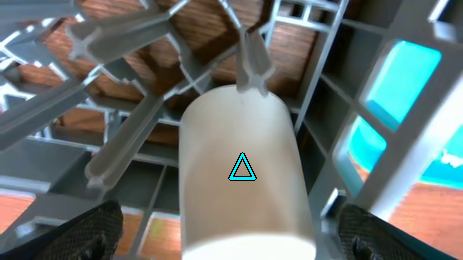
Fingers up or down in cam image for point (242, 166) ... up
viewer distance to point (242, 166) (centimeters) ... 10
